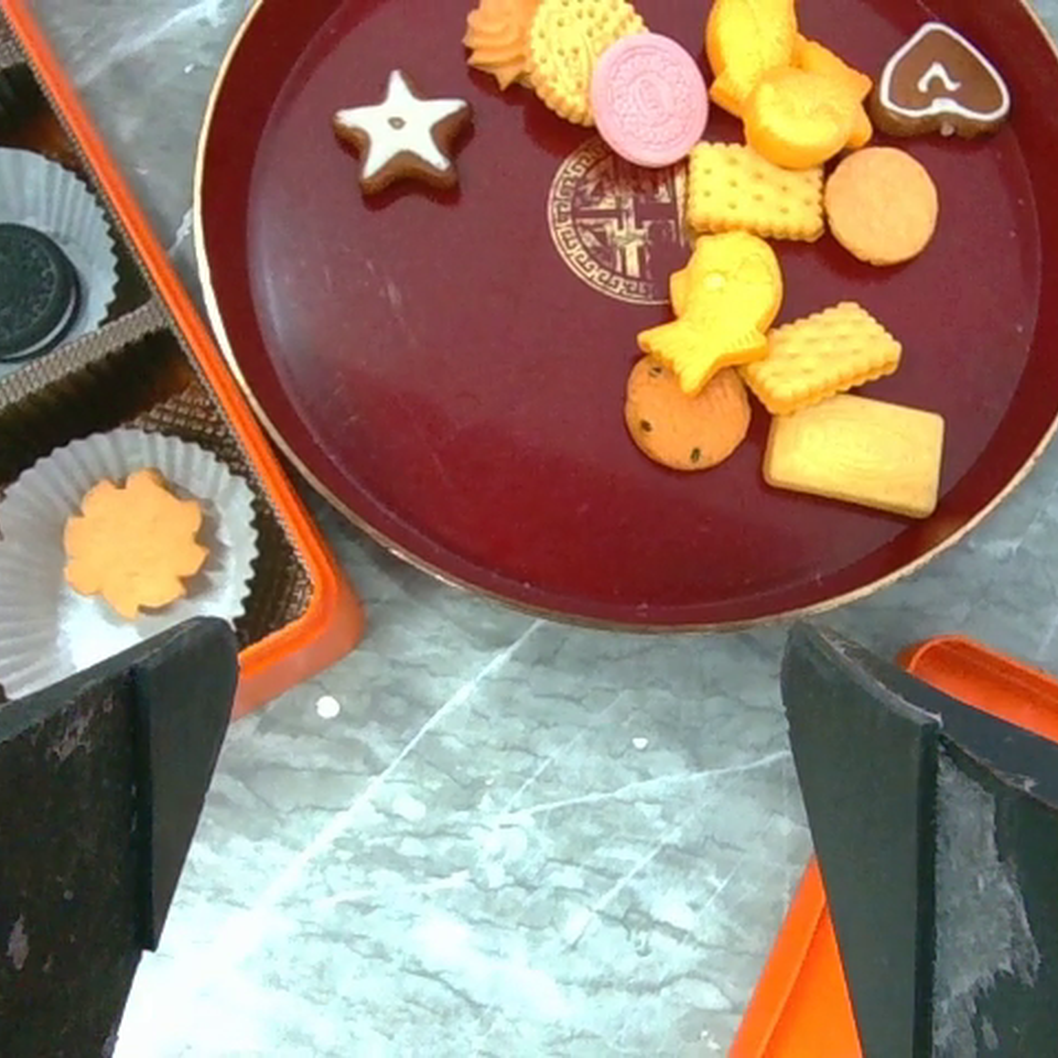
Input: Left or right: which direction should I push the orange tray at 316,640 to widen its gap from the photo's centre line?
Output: Left.
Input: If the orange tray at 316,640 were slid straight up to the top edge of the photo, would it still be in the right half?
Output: No.
